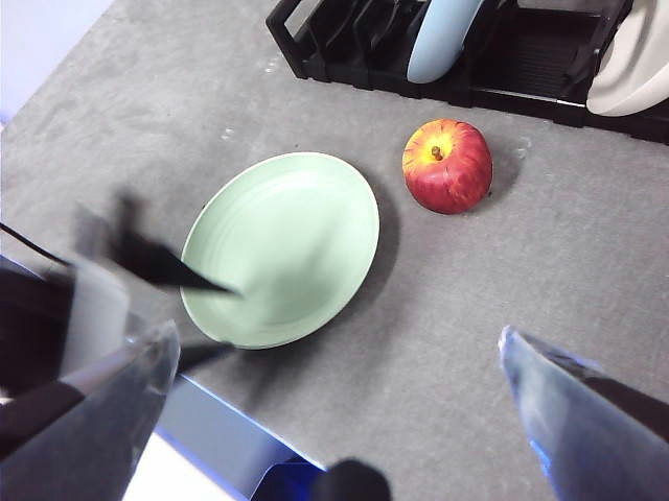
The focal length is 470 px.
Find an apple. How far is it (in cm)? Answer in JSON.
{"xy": [448, 166], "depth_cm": 35.1}
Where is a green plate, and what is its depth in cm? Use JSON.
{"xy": [287, 245], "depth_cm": 45.2}
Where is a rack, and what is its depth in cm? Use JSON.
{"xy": [523, 73], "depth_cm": 43.8}
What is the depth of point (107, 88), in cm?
70.2
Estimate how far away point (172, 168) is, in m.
0.564
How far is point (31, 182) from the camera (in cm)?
65.6
